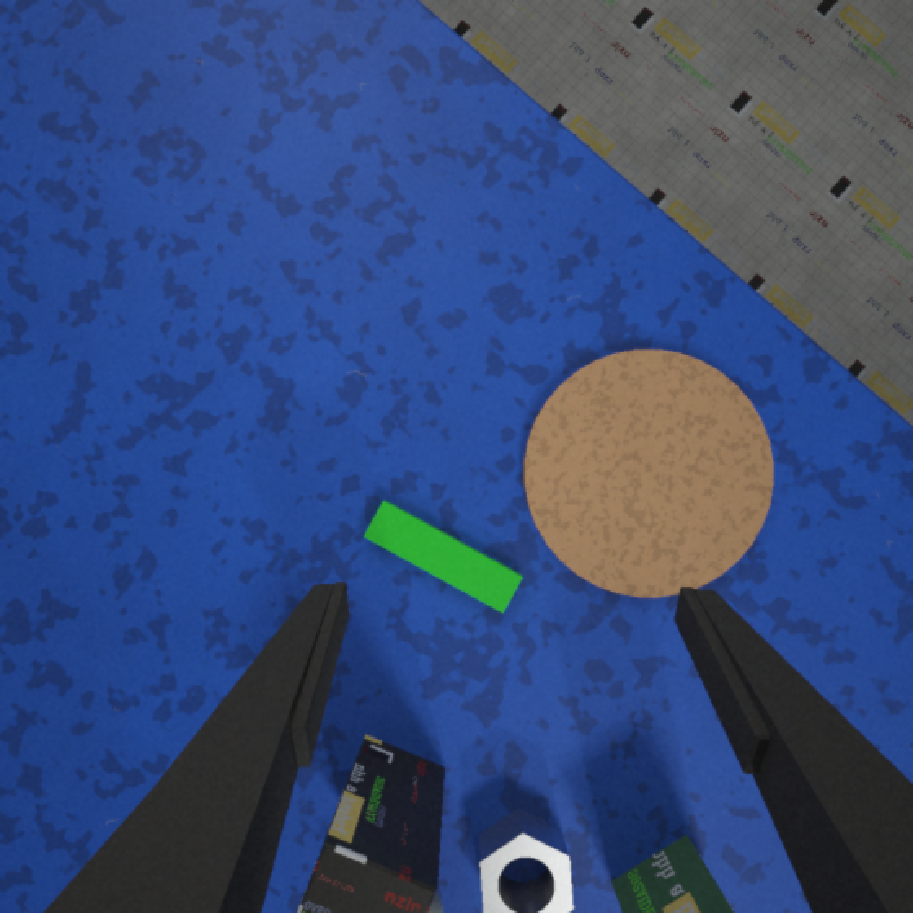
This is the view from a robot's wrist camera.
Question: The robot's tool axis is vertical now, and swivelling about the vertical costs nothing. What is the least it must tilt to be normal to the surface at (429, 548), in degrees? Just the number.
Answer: 0

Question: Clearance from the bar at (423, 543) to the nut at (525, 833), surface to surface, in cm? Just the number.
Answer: 7.7

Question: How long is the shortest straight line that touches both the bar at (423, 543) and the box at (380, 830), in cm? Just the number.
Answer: 6.5

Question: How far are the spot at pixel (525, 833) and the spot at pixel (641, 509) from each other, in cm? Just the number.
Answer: 12.6

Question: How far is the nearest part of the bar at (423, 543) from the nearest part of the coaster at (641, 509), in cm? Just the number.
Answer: 1.5

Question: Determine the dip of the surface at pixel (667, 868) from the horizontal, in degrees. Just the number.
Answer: 90

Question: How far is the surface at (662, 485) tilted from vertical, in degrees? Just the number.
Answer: 90

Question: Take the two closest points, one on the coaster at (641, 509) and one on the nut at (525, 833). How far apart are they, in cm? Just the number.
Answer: 9.1

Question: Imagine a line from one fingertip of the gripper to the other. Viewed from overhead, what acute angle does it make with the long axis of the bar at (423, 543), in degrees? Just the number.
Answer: 28

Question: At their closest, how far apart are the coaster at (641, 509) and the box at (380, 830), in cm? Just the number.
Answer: 9.1

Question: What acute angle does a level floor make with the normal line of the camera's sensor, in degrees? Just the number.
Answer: 89

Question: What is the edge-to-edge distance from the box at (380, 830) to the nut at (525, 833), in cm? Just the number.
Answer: 2.2

